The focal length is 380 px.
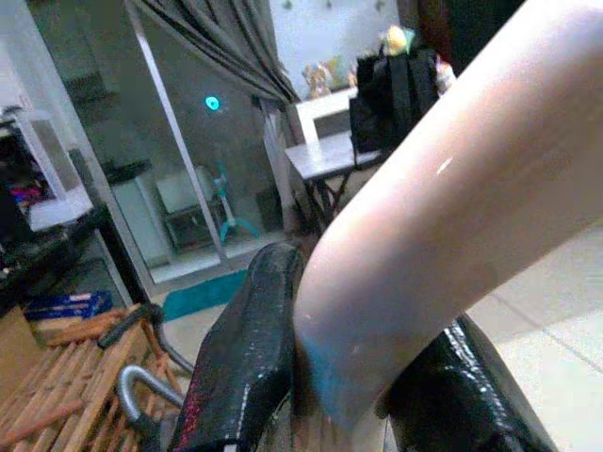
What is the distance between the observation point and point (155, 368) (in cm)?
114.4

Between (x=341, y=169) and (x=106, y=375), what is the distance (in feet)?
2.54

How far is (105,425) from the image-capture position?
91.7 cm

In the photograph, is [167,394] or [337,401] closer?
[337,401]

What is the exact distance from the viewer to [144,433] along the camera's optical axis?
0.86 meters

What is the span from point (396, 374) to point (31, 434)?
956 mm

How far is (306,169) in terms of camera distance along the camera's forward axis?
3.851ft

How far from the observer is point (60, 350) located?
1.04 m

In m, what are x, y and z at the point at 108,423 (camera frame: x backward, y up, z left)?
(-0.920, -0.487, 0.459)

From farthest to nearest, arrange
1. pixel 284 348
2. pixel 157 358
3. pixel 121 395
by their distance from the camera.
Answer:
pixel 157 358
pixel 121 395
pixel 284 348

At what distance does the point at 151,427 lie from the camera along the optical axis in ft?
2.85

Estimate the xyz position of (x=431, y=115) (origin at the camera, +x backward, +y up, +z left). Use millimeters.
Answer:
(-66, 18, -23)

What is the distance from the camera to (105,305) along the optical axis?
1.33 meters

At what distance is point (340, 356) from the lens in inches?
2.38

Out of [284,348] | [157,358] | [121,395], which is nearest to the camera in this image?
[284,348]

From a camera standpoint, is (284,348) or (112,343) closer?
(284,348)

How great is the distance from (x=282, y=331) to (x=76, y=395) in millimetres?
995

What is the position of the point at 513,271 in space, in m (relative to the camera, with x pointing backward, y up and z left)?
(-0.063, -0.008, -0.035)

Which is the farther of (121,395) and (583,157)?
(121,395)

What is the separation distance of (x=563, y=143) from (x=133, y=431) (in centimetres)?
110.4

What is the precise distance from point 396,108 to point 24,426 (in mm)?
1102

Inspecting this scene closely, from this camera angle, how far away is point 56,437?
75.3 centimetres

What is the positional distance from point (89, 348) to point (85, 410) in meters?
0.25
